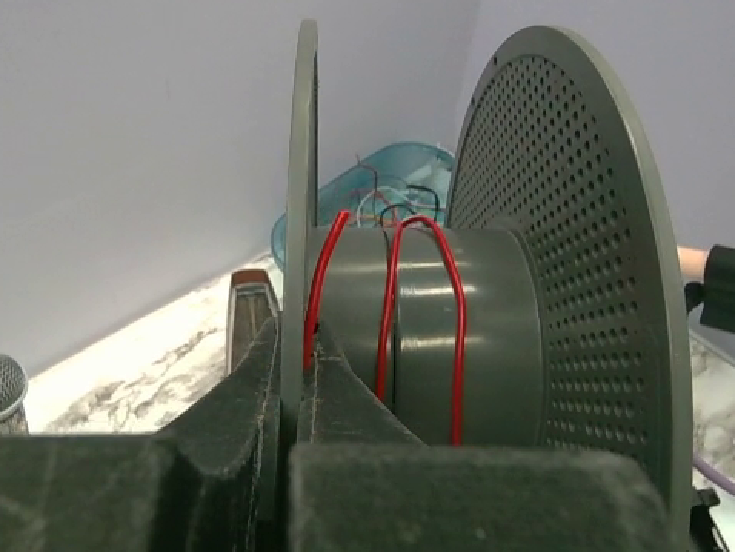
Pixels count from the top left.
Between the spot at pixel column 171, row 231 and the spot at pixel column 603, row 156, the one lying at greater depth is the spot at pixel column 171, row 231.
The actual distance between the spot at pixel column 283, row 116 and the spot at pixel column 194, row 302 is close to 30.0 cm.
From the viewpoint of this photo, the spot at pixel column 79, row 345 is 80.3 cm away.
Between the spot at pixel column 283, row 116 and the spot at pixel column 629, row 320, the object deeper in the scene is the spot at pixel column 283, row 116.
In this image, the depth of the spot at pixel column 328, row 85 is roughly 83.0 cm.
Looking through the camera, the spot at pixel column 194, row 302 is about 87.5 cm away.
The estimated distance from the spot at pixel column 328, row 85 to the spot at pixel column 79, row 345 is 49.7 cm.
